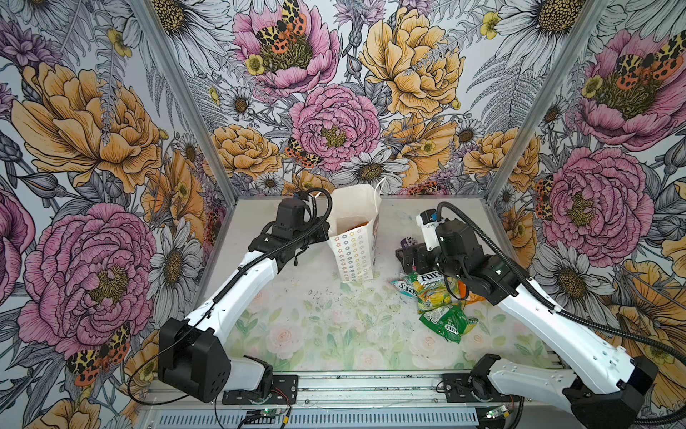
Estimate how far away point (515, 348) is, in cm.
82.0
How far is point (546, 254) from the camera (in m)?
0.940
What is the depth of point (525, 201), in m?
1.041
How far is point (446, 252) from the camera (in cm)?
54.9
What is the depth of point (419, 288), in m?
0.875
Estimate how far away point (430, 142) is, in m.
1.068
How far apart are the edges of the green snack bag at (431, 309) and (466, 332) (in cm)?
11.6
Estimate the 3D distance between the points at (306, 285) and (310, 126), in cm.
58.0
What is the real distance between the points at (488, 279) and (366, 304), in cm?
51.1
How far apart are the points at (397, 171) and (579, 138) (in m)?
0.603
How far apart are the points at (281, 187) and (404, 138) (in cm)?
58.1
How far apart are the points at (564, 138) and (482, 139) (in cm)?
26.5
